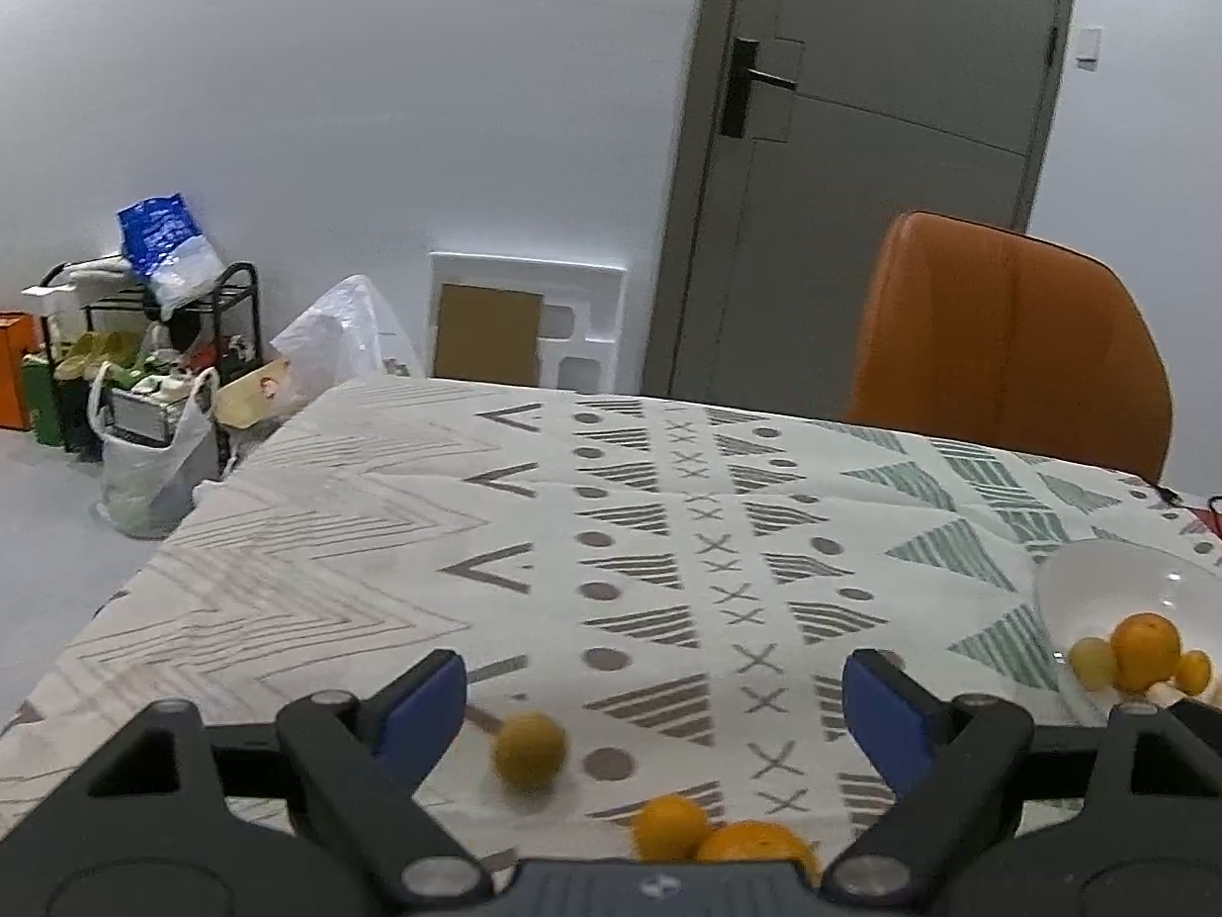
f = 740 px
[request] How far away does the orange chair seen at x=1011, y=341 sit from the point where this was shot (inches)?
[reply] 31.4 inches
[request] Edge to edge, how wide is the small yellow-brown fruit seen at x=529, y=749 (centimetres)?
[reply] 2.4 centimetres
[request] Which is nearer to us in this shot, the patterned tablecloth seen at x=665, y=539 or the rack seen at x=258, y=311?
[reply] The patterned tablecloth
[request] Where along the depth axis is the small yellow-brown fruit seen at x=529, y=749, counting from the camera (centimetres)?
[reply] 23.2 centimetres
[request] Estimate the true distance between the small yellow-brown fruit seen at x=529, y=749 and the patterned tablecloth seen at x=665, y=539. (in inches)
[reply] 6.6 inches
